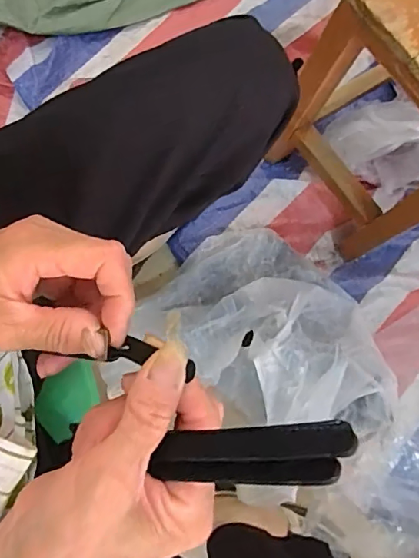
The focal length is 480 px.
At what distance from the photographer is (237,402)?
69.4 centimetres

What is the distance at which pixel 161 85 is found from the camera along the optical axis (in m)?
0.325

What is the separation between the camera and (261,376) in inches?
23.86

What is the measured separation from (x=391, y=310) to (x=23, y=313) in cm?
65.2

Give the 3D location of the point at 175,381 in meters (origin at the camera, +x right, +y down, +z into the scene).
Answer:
(-0.018, 0.042, 0.222)

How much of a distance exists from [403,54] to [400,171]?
1.188ft

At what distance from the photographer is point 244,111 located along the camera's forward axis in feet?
1.074

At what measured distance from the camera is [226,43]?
33.3 cm

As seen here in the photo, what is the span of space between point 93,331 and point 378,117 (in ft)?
1.961

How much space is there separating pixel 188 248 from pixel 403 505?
17.21 inches

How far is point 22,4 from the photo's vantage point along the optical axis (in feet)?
2.371

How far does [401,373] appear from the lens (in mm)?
772

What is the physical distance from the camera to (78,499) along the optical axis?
0.662 ft

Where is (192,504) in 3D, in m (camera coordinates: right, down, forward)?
(-0.011, 0.091, 0.223)

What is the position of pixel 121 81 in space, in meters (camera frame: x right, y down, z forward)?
(-0.067, -0.148, 0.329)

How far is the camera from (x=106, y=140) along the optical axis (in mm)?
325
